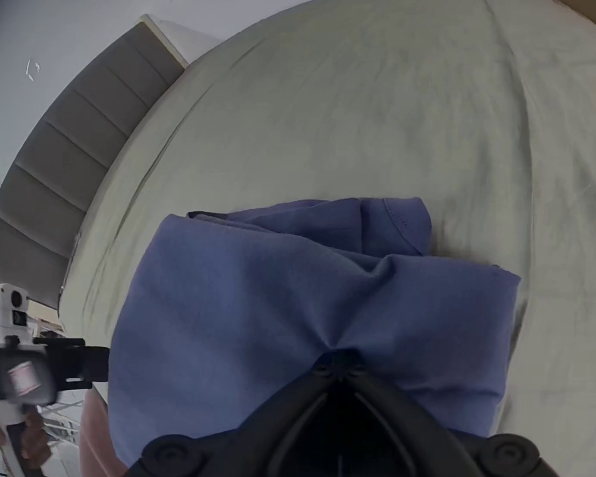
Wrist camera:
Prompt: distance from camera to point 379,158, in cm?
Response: around 14.9 cm

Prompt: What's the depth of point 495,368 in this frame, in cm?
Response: around 6.7 cm

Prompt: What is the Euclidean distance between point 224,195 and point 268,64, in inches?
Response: around 10.6 in

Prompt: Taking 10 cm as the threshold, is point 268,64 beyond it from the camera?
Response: yes

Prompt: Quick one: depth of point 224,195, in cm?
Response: around 21.0 cm

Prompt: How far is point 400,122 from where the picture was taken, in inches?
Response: around 6.1 in

